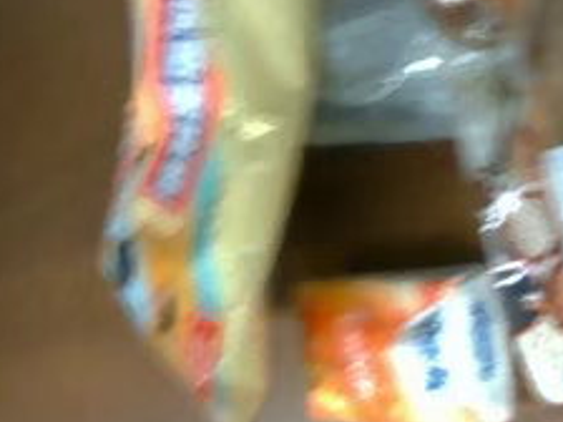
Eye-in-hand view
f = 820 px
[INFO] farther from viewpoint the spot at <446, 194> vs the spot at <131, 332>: the spot at <131, 332>
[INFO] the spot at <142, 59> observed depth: 33.4 cm
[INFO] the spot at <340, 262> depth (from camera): 31.8 cm
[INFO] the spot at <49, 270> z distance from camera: 47.4 cm
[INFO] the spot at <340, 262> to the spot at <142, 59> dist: 11.2 cm
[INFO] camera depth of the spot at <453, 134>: 25.7 cm
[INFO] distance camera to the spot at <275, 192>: 26.9 cm
